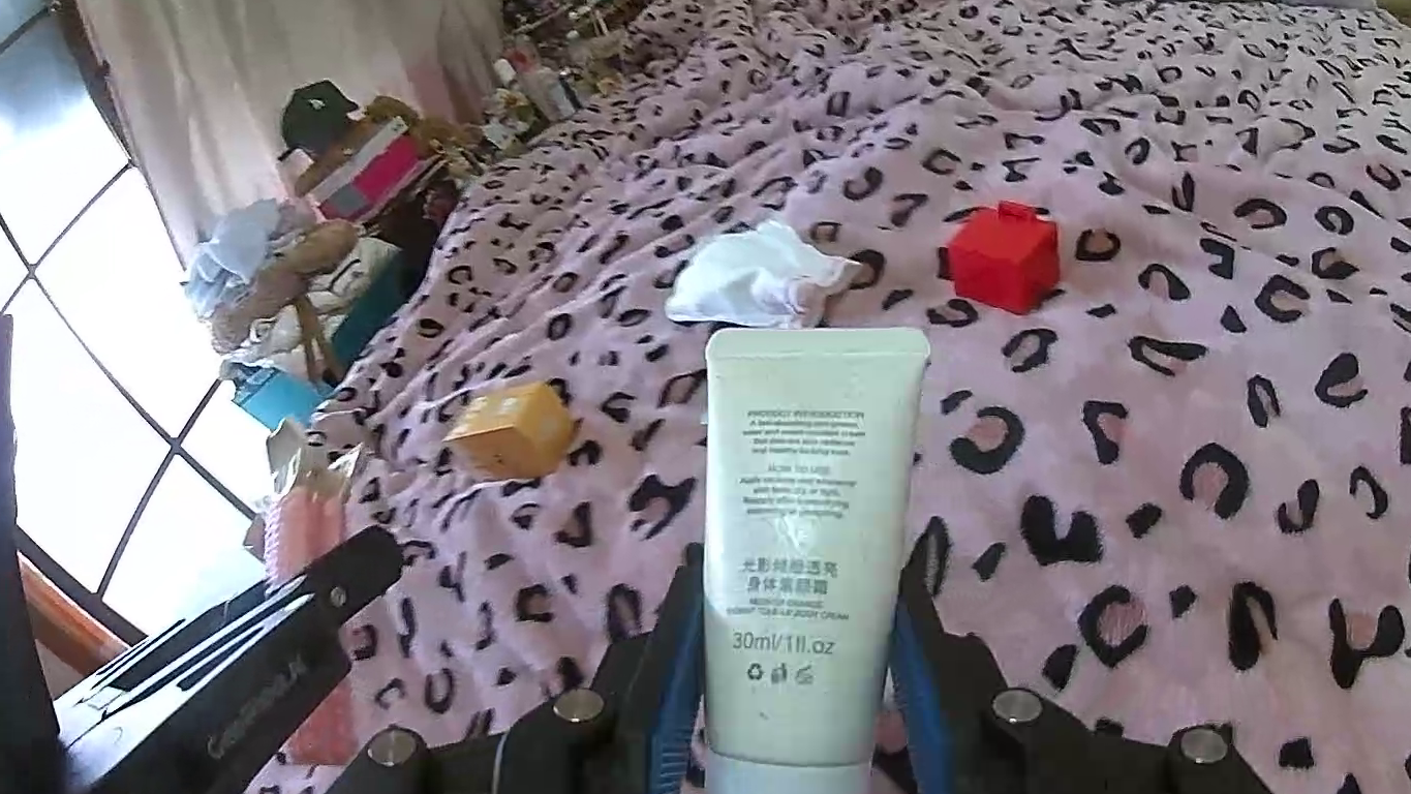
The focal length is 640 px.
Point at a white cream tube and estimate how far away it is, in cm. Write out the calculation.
Pixel: (809, 413)
Endpoints: (706, 604), (893, 606)
Span in pixels = sqrt((893 - 706)^2 + (606 - 604)^2) = 187 px
Physical span: about 3.2 cm
Distance = focal length * physical span / span in pixels = 640 * 3.2 / 187 = 11.0 cm
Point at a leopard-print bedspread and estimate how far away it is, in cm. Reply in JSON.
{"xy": [1263, 478], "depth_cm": 21.5}
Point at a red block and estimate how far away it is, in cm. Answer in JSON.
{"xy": [1005, 253], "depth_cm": 32.8}
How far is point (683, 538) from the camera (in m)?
0.321
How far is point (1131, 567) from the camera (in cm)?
22.1
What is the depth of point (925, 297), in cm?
37.9
